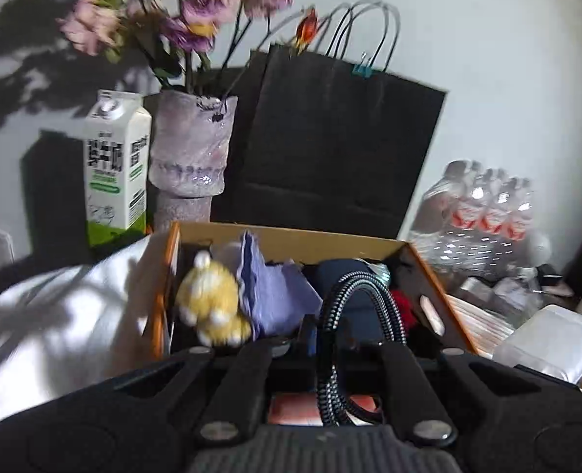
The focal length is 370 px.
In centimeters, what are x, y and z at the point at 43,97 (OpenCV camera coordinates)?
(-47.5, -25.7, 53.8)

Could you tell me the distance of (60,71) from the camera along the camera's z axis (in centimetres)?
51.8

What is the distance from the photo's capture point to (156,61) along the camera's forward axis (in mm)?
408

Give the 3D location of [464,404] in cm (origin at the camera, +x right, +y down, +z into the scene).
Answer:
(3.7, 3.7, 6.6)

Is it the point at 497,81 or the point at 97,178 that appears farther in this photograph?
the point at 497,81

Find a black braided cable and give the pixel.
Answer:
[332, 315]

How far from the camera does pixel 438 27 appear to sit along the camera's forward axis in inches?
18.79

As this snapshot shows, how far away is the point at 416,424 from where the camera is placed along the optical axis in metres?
0.058

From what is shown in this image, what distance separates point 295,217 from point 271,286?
0.477ft

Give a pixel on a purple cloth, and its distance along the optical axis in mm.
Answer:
(272, 294), 402 mm

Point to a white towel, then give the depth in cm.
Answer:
(52,328), 28.3 cm

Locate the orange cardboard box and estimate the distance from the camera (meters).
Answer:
(440, 300), 0.411 meters

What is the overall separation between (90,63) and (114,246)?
32.8 cm

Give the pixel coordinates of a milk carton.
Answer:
(116, 167)

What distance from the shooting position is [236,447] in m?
0.056

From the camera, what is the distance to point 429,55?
1.647 ft

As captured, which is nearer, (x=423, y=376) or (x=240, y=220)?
(x=423, y=376)

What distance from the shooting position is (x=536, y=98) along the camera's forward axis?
51.8cm

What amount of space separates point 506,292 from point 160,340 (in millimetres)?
500

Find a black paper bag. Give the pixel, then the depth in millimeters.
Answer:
[341,142], 482 millimeters

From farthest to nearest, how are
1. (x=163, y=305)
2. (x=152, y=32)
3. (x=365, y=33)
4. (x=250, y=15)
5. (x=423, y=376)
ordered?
(x=365, y=33), (x=152, y=32), (x=250, y=15), (x=163, y=305), (x=423, y=376)

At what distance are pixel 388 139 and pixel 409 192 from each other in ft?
0.267

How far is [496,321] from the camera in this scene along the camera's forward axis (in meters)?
0.438
